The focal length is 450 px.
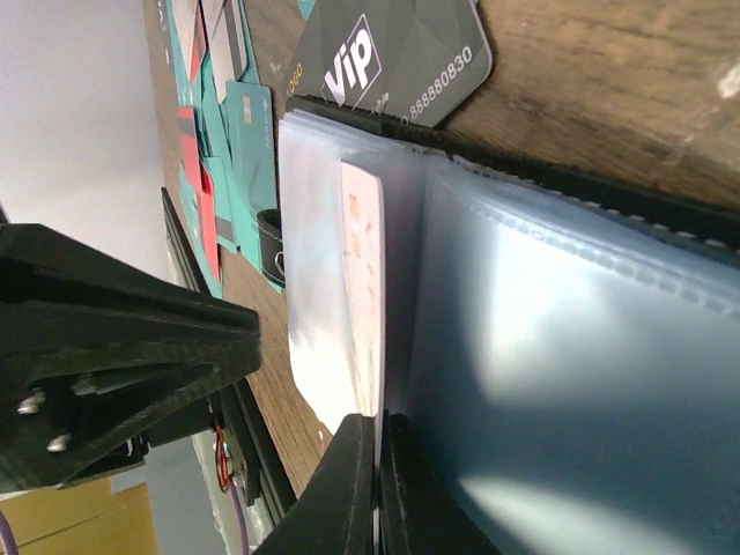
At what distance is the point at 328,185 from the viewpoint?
0.341 ft

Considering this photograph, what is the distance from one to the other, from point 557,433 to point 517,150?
4.4 cm

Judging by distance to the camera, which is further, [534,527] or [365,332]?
[365,332]

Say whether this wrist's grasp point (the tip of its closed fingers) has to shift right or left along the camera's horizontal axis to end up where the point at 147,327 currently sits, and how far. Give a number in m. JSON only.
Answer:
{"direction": "left", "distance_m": 0.065}

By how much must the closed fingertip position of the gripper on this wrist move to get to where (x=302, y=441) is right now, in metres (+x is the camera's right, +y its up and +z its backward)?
(-0.033, -0.045, -0.124)

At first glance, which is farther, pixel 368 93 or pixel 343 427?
pixel 368 93

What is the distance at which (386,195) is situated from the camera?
79 mm

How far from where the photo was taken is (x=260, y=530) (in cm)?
35.9

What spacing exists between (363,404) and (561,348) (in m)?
0.051

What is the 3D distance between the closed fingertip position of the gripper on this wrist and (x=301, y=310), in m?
0.050

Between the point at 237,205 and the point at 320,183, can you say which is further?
the point at 237,205

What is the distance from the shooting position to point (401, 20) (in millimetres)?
91

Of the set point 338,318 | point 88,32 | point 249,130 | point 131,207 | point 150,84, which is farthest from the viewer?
point 131,207

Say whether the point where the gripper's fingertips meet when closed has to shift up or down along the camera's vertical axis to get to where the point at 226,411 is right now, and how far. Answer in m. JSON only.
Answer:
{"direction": "down", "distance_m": 0.070}

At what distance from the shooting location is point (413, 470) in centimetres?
6.8

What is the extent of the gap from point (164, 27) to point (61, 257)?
10.59 inches

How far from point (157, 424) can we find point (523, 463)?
1.181 feet

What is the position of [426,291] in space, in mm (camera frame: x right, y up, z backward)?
(11, -3, -84)

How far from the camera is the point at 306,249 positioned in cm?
12.2

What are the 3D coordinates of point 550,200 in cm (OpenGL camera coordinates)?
(2.5, 1.1, -6.2)

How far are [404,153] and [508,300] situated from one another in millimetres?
37

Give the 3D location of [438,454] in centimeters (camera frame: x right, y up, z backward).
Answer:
(1.4, -3.5, -8.9)

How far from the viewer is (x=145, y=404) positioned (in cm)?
14.6

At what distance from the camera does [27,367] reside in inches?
4.38

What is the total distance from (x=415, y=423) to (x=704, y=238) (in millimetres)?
63

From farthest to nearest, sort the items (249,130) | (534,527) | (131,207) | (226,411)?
(131,207) → (226,411) → (249,130) → (534,527)

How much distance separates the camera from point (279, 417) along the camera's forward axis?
25.3cm
